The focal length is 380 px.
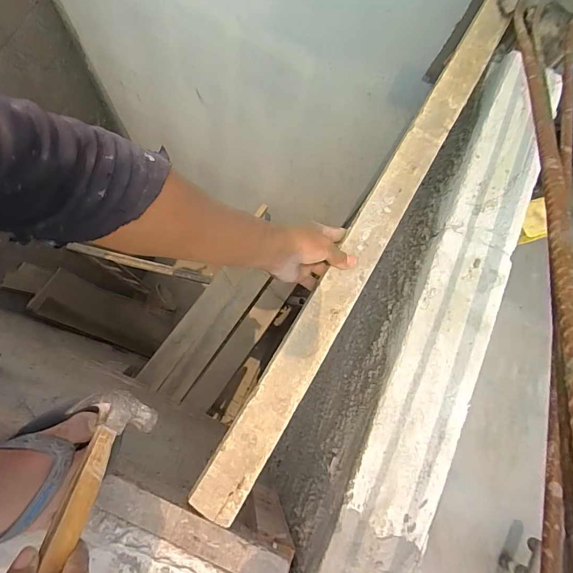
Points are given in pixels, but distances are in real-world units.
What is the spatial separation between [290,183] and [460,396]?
1.292m

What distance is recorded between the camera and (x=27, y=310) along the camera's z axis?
6.109 feet

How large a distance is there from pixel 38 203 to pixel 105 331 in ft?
7.616

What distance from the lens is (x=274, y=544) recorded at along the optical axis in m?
0.473

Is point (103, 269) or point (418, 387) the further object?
point (103, 269)

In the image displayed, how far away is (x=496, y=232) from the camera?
1.833ft

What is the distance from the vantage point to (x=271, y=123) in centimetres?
139.1

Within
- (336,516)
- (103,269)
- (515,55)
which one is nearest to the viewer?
(336,516)

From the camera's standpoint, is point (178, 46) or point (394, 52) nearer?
point (394, 52)

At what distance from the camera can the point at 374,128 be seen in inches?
47.25

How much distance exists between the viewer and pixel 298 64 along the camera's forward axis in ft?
3.618

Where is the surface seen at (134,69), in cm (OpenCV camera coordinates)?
(-60.1, -85.5, 139.5)

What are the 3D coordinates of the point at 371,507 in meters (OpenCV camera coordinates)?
(0.092, 0.245, 0.457)

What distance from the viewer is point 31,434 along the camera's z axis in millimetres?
393

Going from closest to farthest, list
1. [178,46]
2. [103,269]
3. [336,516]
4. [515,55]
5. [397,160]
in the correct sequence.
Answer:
[336,516]
[397,160]
[515,55]
[178,46]
[103,269]

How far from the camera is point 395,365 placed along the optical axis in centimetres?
50.1

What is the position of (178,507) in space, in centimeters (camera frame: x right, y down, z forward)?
(-12.5, 25.0, 44.4)

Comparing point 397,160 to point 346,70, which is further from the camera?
point 346,70

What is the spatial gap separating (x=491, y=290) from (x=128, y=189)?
1.538 feet

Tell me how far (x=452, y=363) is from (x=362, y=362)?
141 millimetres

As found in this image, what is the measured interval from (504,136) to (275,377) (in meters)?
0.496

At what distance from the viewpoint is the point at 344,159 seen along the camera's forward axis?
1395 mm

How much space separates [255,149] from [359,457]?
1331 mm
